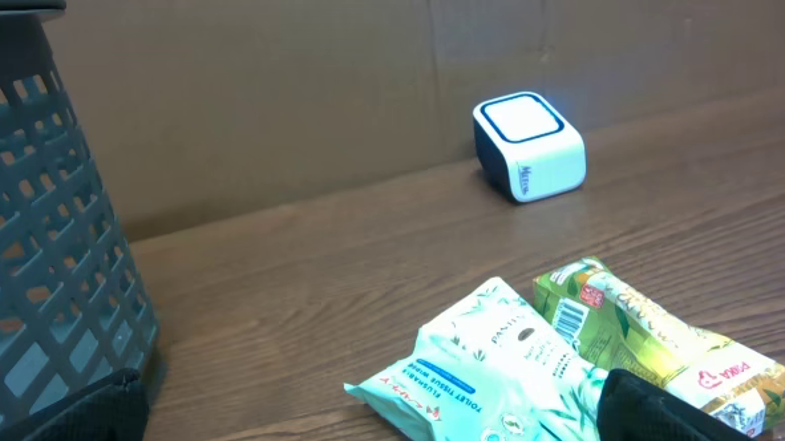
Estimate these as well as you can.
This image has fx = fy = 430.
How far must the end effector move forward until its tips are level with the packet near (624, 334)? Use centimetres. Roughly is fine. 13
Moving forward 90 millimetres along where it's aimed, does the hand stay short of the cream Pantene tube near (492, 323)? Yes
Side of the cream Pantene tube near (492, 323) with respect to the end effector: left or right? right
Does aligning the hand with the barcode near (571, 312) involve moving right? Yes
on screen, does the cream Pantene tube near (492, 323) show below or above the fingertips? Above
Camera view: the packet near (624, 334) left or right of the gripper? right
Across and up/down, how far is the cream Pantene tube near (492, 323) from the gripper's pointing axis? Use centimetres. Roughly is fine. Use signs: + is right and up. 9, -11
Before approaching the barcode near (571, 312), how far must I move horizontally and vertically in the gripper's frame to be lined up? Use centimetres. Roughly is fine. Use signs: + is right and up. 14, -10
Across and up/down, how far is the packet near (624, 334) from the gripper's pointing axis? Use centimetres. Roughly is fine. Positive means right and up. 15, -9
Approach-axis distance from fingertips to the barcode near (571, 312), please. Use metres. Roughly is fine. 0.17
